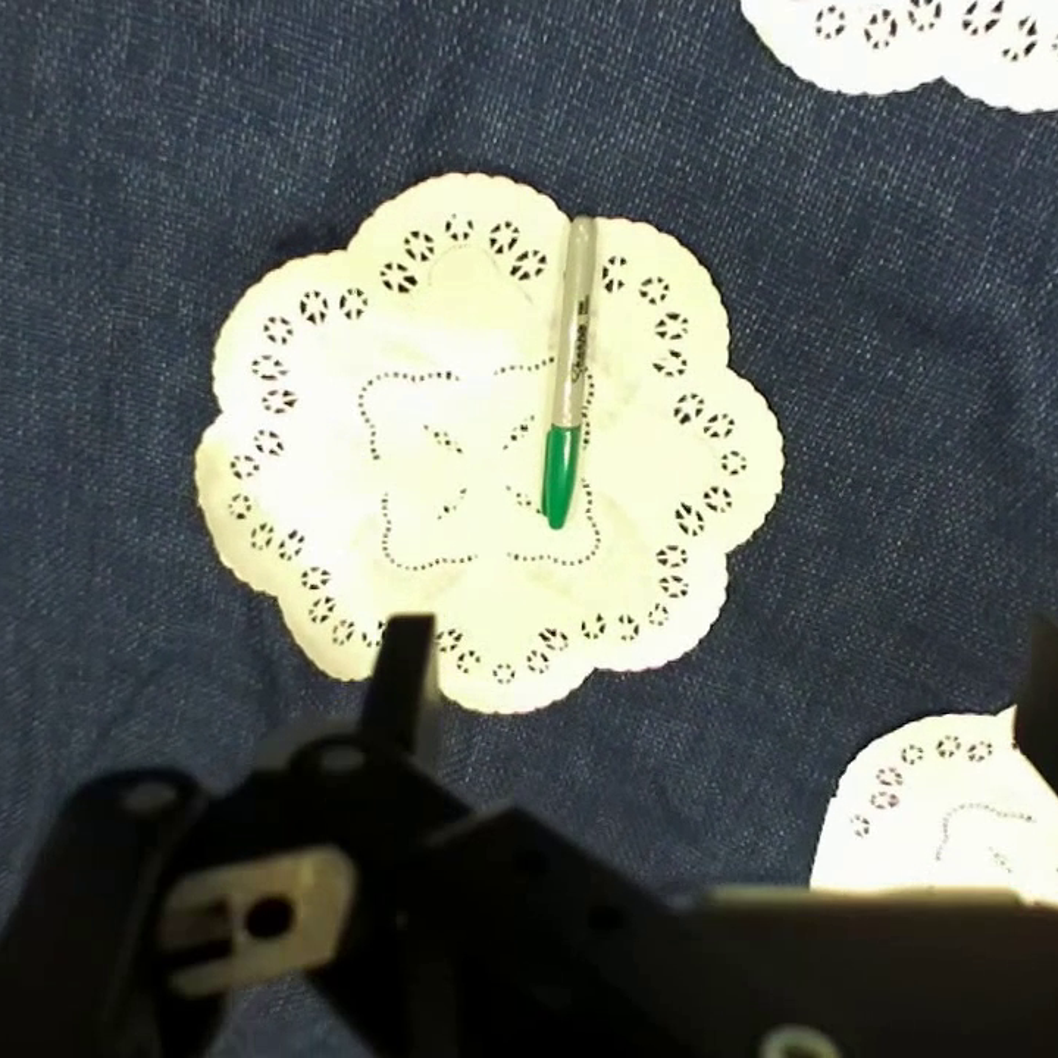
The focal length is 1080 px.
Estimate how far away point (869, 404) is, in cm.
44.6
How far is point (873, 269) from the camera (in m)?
0.419
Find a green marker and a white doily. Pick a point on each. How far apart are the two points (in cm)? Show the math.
Green marker: pixel (582, 247), depth ≈ 42.2 cm
White doily: pixel (368, 460), depth ≈ 47.3 cm
Gap in the image plane ≈ 12.1 cm
Depth gap = 47.3 − 42.2 = 5.1 cm
Straight-line distance = √(gap in the image plane² + depth gap²) = √(12.1² + 5.1²) = 13.1 cm
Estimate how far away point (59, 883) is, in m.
0.095
